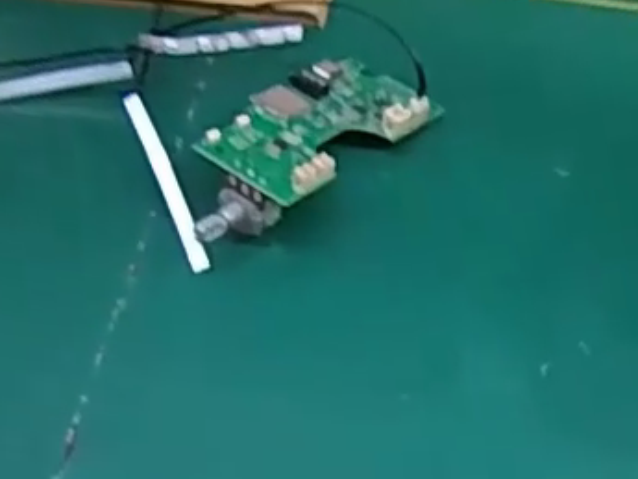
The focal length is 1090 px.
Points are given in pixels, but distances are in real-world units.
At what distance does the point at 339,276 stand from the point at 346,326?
0.059 ft

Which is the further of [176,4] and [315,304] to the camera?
[176,4]

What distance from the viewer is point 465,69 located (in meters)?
0.375

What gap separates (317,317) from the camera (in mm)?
323

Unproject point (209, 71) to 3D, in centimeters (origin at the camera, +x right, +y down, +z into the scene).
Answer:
(-3.8, -5.9, 38.2)

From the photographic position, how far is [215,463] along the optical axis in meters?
0.292

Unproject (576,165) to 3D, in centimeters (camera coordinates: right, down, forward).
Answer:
(8.5, -2.4, 35.5)

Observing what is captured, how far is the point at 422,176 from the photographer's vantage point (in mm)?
354

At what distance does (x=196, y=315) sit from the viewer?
0.319 m

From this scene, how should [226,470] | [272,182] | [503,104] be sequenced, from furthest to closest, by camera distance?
[503,104]
[272,182]
[226,470]

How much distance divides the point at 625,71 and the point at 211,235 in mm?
158

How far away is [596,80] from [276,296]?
13.7 cm

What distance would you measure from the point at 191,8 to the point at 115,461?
0.176 metres

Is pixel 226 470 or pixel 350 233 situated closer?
pixel 226 470

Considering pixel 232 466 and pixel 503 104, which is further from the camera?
pixel 503 104

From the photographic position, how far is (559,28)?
0.386 m

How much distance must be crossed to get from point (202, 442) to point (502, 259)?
0.109 m

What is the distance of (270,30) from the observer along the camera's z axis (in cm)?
38.3

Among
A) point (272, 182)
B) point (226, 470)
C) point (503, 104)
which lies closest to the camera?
point (226, 470)

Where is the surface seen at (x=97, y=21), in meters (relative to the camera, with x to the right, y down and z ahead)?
(-0.079, -0.078, 0.393)

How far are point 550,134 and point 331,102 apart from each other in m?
0.074

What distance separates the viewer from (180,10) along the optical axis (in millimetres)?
392

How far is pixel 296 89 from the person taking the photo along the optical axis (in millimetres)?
358
